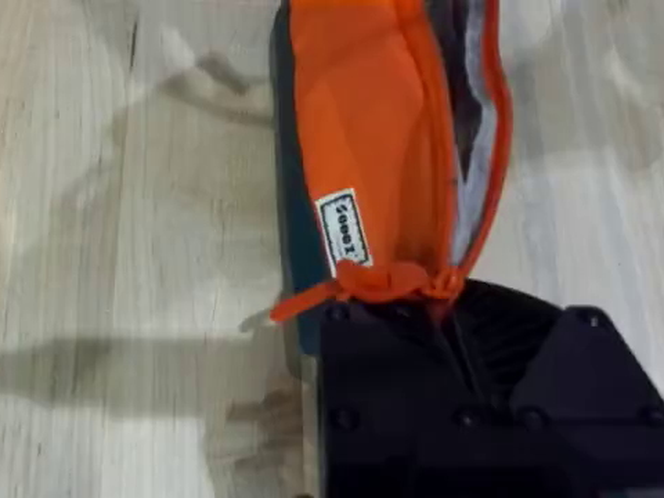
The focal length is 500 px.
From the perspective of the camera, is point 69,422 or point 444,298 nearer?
point 444,298

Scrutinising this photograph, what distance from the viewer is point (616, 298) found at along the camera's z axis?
31.2cm

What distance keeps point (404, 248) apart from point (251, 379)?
0.104m

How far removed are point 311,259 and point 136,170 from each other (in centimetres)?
10.3

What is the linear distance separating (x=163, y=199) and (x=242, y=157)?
0.158 ft

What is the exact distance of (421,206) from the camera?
194 millimetres

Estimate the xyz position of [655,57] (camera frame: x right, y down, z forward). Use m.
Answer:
(0.234, -0.139, 0.378)

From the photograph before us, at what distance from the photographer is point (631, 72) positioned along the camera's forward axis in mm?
367

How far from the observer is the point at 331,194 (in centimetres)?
21.4

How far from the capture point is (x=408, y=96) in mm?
198

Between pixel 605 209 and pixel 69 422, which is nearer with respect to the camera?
pixel 69 422

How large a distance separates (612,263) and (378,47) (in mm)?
211

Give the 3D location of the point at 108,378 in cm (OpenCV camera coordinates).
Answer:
(-10.3, 5.9, 22.6)

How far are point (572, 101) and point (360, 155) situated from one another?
21.1 centimetres

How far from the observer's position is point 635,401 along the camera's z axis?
118 mm

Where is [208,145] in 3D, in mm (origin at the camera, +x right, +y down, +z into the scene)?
(-67, -55, 269)

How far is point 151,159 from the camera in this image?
0.848 ft

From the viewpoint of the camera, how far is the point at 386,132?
20.2 centimetres

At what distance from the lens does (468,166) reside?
192 mm

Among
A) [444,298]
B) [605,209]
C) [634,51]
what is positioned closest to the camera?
[444,298]

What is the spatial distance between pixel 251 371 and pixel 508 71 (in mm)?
253

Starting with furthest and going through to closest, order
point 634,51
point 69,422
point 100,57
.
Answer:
point 634,51 > point 100,57 > point 69,422

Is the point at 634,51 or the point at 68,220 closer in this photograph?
the point at 68,220
